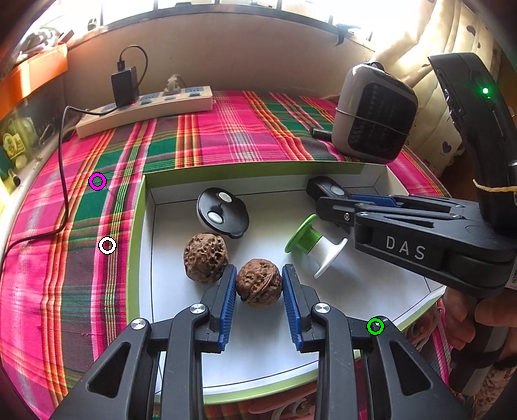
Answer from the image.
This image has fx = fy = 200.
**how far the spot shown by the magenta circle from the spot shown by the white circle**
9.3 centimeters.

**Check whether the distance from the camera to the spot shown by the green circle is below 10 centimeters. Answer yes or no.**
Yes.

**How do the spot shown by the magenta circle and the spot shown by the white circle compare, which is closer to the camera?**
The spot shown by the white circle.

